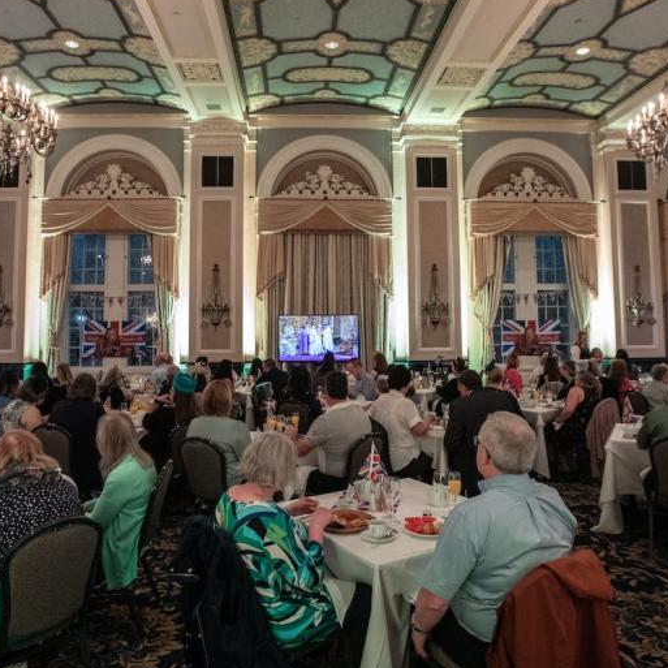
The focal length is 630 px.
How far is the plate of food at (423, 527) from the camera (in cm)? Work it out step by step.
Edges: (403, 522), (442, 527)
True size ≈ 16.4 cm
Size in the image = √((442 − 403)² + (527 − 522)²) = 39 px
Distance = focal length × true size ÷ size in the image = 630 × 16.4 ÷ 39 = 264.9 cm
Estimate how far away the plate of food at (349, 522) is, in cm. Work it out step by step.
Edges: (328, 524), (368, 526)
True size ≈ 17.4 cm
Size in the image = √((368 − 328)² + (526 − 524)²) = 40 px
Distance = focal length × true size ÷ size in the image = 630 × 17.4 ÷ 40 = 274.1 cm
